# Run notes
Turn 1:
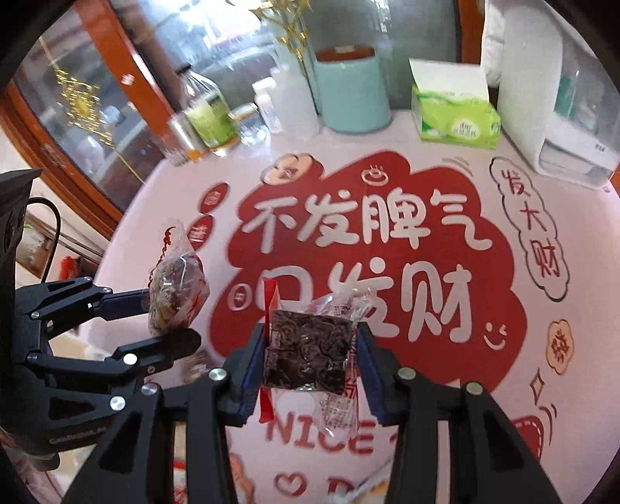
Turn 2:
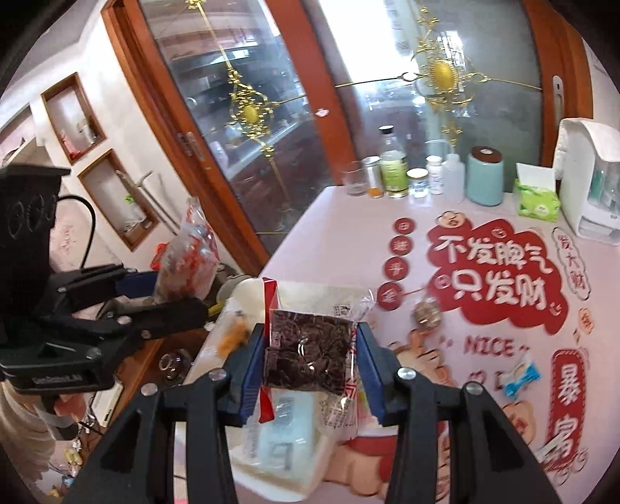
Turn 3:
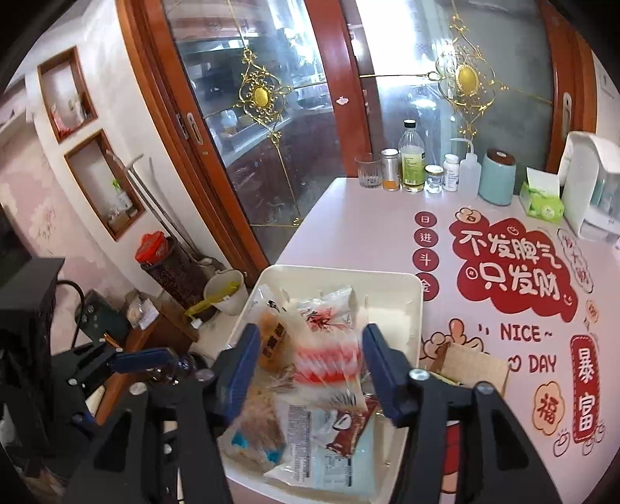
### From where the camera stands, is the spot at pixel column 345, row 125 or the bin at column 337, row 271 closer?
bin at column 337, row 271

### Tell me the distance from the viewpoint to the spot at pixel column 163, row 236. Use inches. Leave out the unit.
41.6

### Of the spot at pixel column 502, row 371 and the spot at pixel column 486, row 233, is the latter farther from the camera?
yep

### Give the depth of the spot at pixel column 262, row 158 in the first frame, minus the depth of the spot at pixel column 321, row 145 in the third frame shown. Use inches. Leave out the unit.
-14.6

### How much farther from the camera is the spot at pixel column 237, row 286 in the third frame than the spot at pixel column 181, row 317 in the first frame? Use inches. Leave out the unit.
48.9

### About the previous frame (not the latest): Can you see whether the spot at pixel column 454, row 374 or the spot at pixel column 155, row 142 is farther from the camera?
spot at pixel column 155, row 142

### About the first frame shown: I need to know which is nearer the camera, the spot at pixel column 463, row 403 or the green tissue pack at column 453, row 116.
spot at pixel column 463, row 403

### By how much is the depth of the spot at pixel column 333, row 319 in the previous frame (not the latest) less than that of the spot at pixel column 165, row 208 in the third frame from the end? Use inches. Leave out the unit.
10.0

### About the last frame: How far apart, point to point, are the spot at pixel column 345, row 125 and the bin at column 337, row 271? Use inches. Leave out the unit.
19.3

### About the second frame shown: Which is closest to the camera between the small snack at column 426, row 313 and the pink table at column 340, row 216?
small snack

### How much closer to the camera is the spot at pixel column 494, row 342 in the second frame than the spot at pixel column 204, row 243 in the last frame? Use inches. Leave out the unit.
41.2

